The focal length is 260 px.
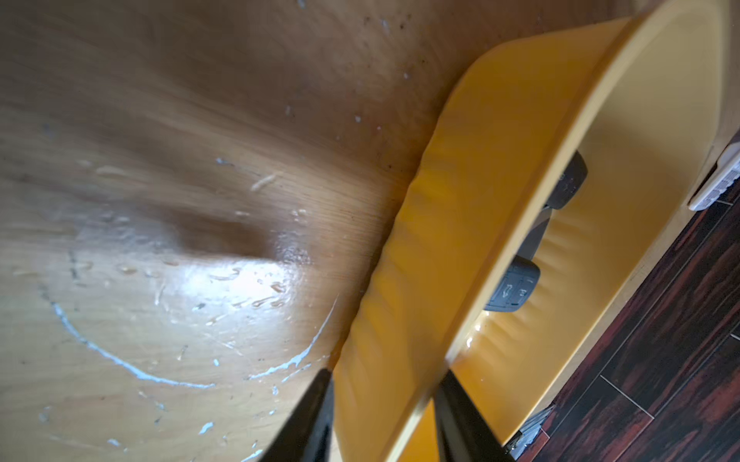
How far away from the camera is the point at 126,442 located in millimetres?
114

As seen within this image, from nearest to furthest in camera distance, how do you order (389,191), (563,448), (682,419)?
(389,191)
(682,419)
(563,448)

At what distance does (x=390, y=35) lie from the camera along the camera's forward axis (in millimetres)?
95

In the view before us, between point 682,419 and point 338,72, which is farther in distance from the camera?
point 682,419

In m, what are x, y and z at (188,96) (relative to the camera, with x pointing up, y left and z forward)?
(0.037, 0.055, 0.075)

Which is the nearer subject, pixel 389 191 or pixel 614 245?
pixel 389 191

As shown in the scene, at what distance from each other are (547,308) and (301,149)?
21.4cm

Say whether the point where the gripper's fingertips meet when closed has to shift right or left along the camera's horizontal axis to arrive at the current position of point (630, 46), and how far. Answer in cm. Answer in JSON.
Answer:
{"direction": "right", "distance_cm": 6.3}

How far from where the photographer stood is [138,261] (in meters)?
0.087

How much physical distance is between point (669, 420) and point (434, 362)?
0.837 m

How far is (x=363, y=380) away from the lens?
121 millimetres

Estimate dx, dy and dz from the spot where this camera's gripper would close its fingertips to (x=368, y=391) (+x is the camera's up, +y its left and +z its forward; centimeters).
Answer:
(-1.5, 0.5, 2.0)

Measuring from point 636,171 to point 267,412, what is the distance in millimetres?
263

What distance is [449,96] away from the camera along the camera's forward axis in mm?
116

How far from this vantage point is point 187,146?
0.080m

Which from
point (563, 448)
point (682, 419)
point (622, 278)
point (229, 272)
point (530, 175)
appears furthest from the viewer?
point (563, 448)

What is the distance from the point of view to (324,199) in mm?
111

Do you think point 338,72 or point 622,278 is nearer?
point 338,72

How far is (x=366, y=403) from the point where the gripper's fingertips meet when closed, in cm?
2.9

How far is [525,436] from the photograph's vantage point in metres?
0.663

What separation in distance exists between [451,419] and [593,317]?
170 mm

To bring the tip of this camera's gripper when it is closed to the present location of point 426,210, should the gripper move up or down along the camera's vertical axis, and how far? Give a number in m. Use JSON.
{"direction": "up", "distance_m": 0.059}

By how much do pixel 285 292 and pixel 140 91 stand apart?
3.26 inches

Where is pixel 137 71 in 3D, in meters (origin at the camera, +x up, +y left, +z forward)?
(0.040, 0.064, 0.068)

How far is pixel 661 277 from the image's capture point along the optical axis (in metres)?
0.595

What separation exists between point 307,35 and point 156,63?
0.139ft

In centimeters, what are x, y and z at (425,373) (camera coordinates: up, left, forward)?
(-4.5, -1.6, 8.9)
